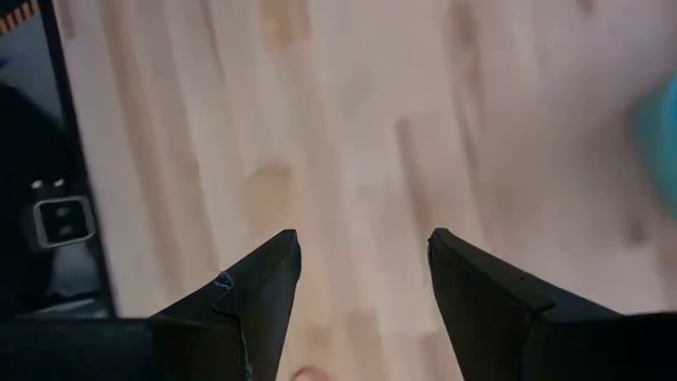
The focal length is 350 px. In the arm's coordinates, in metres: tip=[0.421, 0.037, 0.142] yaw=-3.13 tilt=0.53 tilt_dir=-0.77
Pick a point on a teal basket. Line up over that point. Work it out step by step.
Teal basket: pixel (654, 118)
Where the gripper would land: (430, 215)
Offset right in the picture ≈ 0.111 m
Offset up in the picture ≈ 0.054 m
Picture right, in the arm's axes = (cos(yaw), sin(yaw)) = (cos(-3.13), sin(-3.13)) = (-1.000, -0.012)
Picture up, in the arm's axes = (-sin(yaw), cos(yaw)) = (0.012, -1.000)
Move = offset right · picture right + offset up · picture up = 0.111 · (-1.000, -0.012) + 0.054 · (0.012, -1.000) = (-0.110, -0.055) m
Target = tip + move = (0.421, 0.037) + (-0.110, -0.055) = (0.311, -0.018) m
Length of the move = √((-0.110)² + (-0.055)²) = 0.123 m
Lined up already (within 0.02 m)? 0.123 ≥ 0.02, so no
